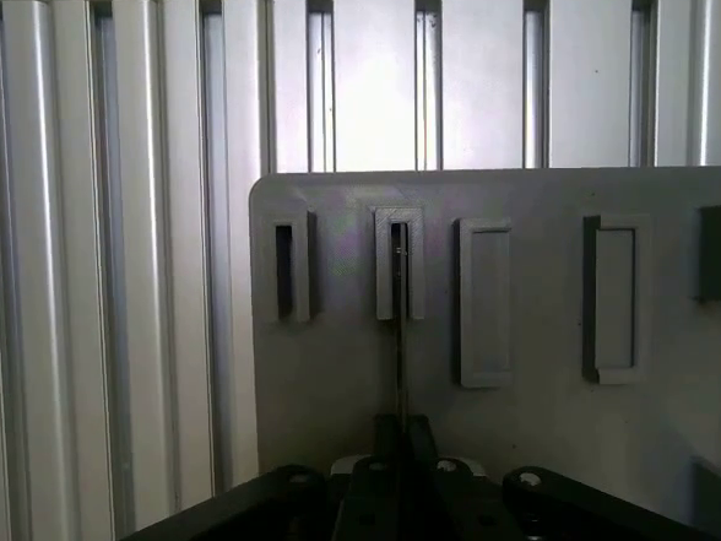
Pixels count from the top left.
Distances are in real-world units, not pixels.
**Please give distance of the spot at (515, 297) from the spot at (103, 136). Reply in plain English.**
Roughly 16.3 cm.

**For this image, determine the depth of the spot at (103, 136). Reply in plain English.**
The depth is 18.1 cm.

**please estimate depth for the spot at (128, 109)
Reply in plain English.**
Depth: 17.9 cm.

**distance from camera to the spot at (515, 297)? Reply in plain English.**
17.2 cm, roughly.

**How far is the spot at (238, 239) from where the picture was taken? Reply in plain English.**
About 18.0 cm from the camera.

**What's the straight distance from the spot at (238, 239) over to the spot at (328, 207)? Reply in plain English.**
Looks like 3.6 cm.

